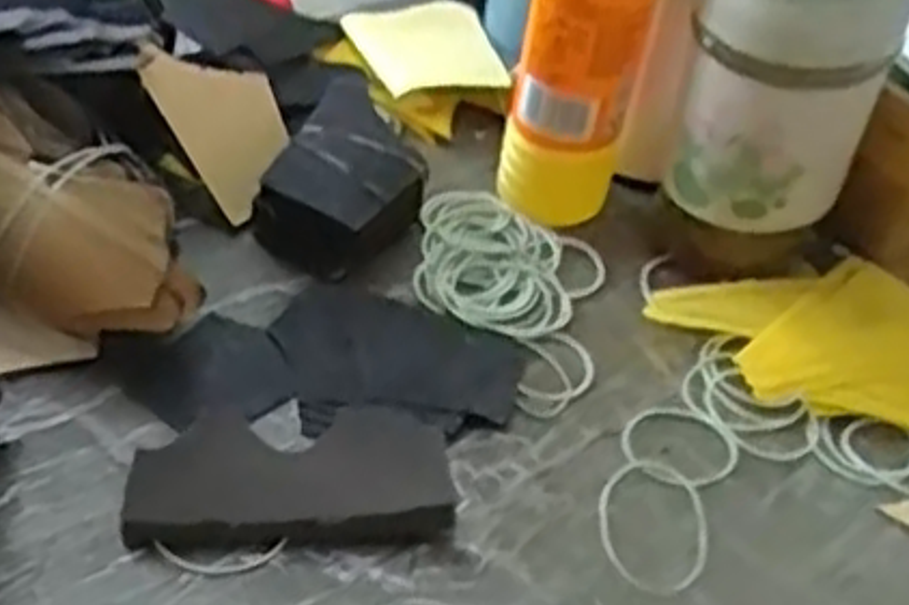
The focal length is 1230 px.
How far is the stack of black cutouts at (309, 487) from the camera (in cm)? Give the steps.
Edges: (122, 494), (454, 485)
True size ≈ 13.5 cm
Size in the image = √((454 − 122)² + (494 − 485)²) = 332 px
Depth = focal length × true size ÷ size in the image = 1230 × 13.5 ÷ 332 = 50.0 cm
